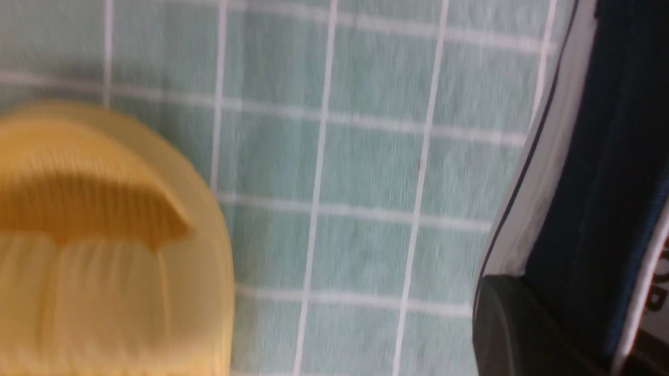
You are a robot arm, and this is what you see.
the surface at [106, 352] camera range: 16 cm.
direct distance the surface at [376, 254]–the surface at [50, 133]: 14 cm.
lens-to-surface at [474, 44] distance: 21 cm.
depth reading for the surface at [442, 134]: 21 cm.
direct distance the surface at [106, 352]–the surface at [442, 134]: 16 cm.
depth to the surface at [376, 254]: 22 cm.
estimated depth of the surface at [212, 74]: 20 cm.
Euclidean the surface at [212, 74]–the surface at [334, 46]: 5 cm.
